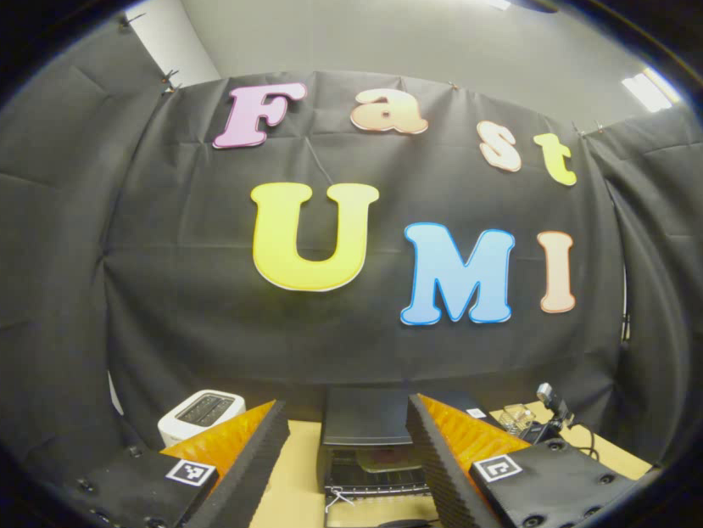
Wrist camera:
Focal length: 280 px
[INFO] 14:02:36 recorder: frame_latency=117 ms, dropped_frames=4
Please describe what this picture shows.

The picture shows an open gripper with orange and black fingers facing a table with a dark box-like appliance and a white device, in front of a black curtain bearing colorful letters that spell "Fast UMI".

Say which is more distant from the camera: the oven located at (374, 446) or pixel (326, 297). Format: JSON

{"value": "pixel (326, 297)"}

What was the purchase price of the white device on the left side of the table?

The price of the white device cannot be determined from the photo.

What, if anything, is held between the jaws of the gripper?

Nothing; the gripper is empty.

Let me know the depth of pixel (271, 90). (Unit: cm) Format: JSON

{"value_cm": 76.1}

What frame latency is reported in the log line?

117 ms

